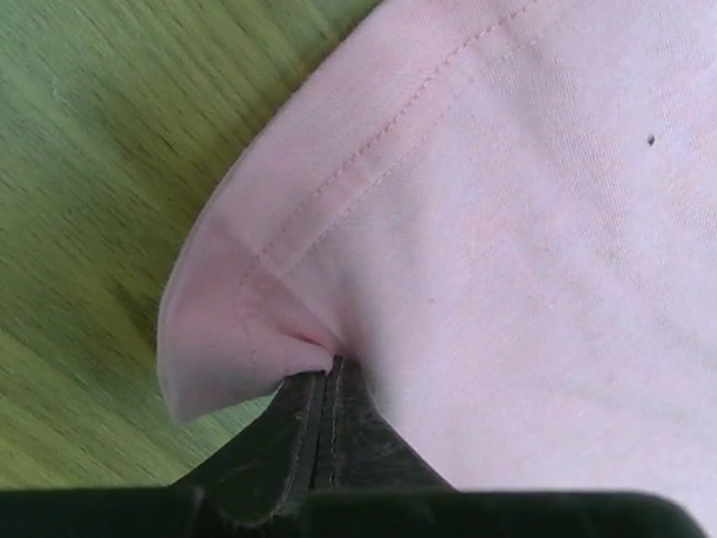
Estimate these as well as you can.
Compared with the surface at column 615, row 389, is the surface at column 697, row 131 farther from the camera?
Options: No | Yes
-> No
Quick one: depth of the surface at column 35, row 401?
Options: 136 millimetres | 202 millimetres | 300 millimetres
-> 136 millimetres
What is the distance between the camera and the surface at column 469, row 81?
Options: 127 millimetres | 81 millimetres | 200 millimetres
-> 127 millimetres
